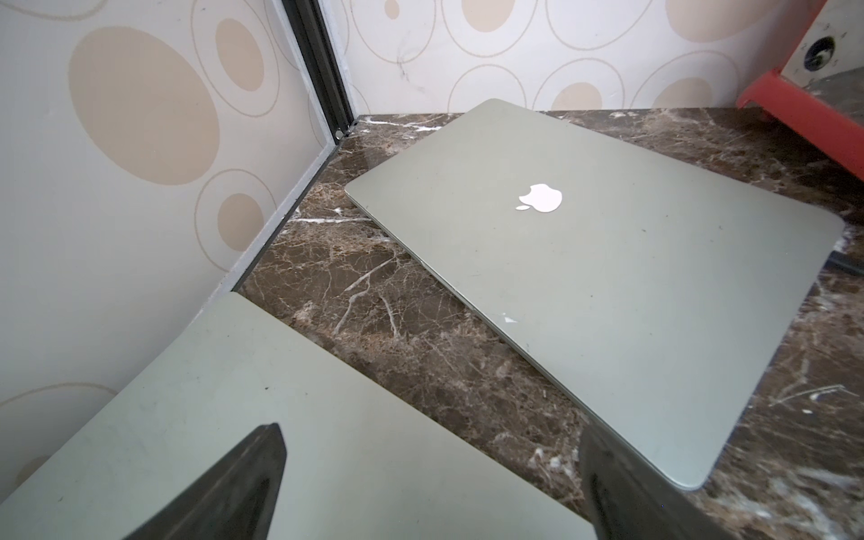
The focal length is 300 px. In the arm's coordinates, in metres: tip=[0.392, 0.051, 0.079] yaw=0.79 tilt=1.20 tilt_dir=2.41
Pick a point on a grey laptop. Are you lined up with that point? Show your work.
Grey laptop: at (640, 271)
Where the gripper would land if lowered vertically: (444, 476)
Offset right in the image ≈ 0.127 m
Offset up in the image ≈ 0.099 m
Image right, in the arm's axes = (cos(yaw), sin(yaw)) = (cos(0.79), sin(0.79)) = (0.704, 0.710)
Image up, in the arm's axes = (-sin(yaw), cos(yaw)) = (-0.710, 0.704)
Move = offset right * image right + offset up * image up = 0.127 * (0.704, 0.710) + 0.099 * (-0.710, 0.704) = (0.019, 0.160) m
Target = tip + move = (0.392, 0.051) + (0.019, 0.160) = (0.411, 0.211) m
Distance to move = sqrt(0.019^2 + 0.160^2) = 0.161 m
Lined up (within 0.02 m)? 0.161 >= 0.02, so no
